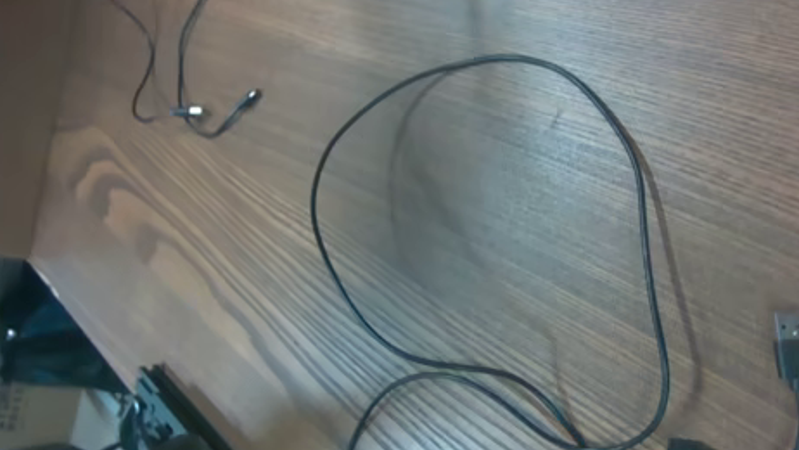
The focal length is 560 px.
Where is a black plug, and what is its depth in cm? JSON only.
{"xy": [794, 341], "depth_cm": 24.9}
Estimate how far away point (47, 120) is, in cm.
75.5
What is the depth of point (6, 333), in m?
1.91
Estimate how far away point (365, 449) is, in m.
0.41
